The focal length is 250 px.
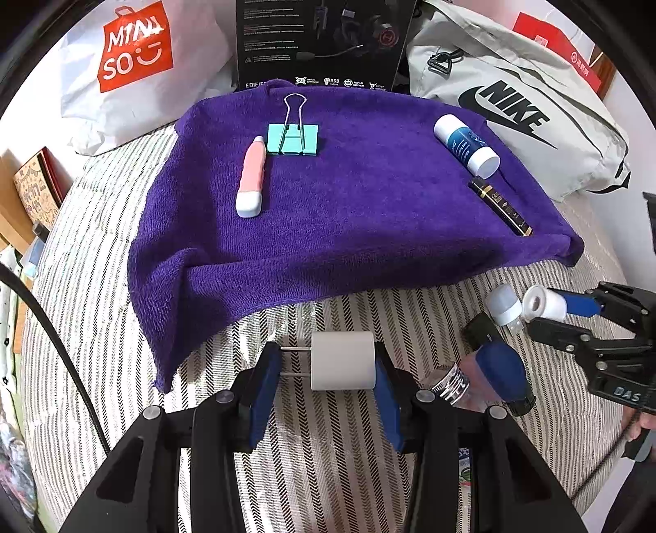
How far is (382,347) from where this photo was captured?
4.30 inches

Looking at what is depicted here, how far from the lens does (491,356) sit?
0.334 feet

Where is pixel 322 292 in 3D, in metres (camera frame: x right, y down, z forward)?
(-0.001, 0.004, 0.127)

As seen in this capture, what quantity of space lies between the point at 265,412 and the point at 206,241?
0.349ft

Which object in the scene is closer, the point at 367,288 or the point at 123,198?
the point at 367,288

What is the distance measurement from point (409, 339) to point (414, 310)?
0.019m

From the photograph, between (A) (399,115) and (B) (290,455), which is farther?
(A) (399,115)

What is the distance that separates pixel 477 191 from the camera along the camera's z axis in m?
0.192

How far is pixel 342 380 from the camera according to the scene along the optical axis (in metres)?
0.101

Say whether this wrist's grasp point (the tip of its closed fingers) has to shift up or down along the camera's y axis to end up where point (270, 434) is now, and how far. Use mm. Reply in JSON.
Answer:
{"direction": "down", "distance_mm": 41}

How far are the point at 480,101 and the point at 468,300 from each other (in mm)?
274

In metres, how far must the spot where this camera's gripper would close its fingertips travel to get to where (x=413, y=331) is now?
0.054

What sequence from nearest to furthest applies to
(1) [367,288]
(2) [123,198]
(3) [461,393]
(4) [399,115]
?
(3) [461,393], (1) [367,288], (2) [123,198], (4) [399,115]

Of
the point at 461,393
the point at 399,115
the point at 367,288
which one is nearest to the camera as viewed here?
the point at 461,393

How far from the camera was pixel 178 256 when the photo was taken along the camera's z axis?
0.335 ft

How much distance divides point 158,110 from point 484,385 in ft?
1.217

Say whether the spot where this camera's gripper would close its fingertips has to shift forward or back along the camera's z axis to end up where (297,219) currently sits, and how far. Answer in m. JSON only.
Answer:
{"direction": "forward", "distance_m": 0.030}

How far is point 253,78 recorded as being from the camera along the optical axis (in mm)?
233

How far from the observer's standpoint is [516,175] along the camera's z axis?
0.196 meters

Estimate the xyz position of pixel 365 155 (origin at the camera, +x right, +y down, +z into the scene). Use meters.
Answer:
(0.037, -0.114, 0.199)

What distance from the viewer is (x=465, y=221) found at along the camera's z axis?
0.178 m

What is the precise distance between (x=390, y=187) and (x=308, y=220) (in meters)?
0.076

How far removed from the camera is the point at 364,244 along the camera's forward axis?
15.7 centimetres

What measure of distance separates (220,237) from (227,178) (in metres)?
0.058

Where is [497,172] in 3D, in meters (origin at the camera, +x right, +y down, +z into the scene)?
(0.198, -0.129, 0.218)

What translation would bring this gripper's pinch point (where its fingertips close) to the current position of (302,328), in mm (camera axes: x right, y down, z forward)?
(-12, -11, 5)

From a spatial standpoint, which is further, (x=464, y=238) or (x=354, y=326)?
(x=464, y=238)
